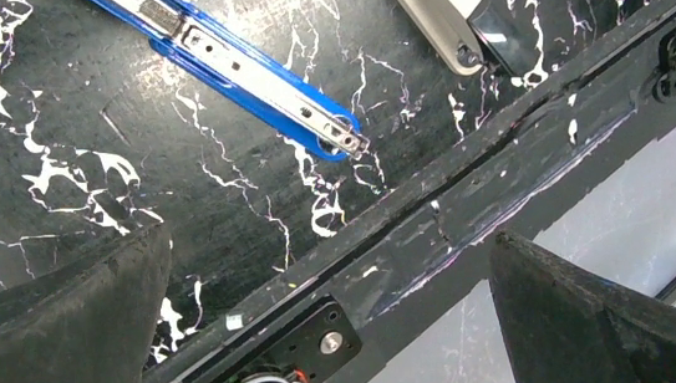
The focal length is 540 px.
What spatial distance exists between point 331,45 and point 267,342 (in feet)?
0.755

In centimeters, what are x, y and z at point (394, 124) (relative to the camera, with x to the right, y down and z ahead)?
(4.2, -5.0, 40.0)

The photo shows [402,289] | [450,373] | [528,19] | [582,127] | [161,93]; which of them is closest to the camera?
[161,93]

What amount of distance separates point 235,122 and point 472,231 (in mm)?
255

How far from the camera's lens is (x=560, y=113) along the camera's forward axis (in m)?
0.495

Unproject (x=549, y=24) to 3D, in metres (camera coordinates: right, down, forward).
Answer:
(0.176, -0.139, 0.441)

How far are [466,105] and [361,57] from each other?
11.0 centimetres

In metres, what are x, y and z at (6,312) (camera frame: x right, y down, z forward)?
(-0.053, 0.019, 0.086)

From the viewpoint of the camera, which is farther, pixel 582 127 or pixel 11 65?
pixel 582 127

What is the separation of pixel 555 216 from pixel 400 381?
22.4cm

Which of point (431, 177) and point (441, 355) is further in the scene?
point (441, 355)

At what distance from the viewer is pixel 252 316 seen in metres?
0.407

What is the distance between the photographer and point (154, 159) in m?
0.320

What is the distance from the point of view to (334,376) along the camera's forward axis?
46.7 cm

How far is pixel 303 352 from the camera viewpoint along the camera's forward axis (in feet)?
1.443

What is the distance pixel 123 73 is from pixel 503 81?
0.294 metres

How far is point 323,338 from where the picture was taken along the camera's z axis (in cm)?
44.5

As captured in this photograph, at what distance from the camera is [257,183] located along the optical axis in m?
0.360

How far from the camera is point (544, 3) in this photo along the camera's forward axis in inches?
16.93

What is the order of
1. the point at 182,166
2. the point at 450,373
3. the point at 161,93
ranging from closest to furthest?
the point at 161,93, the point at 182,166, the point at 450,373

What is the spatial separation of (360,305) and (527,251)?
1.130 feet

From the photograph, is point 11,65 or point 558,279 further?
point 11,65

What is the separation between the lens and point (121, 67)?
0.953ft
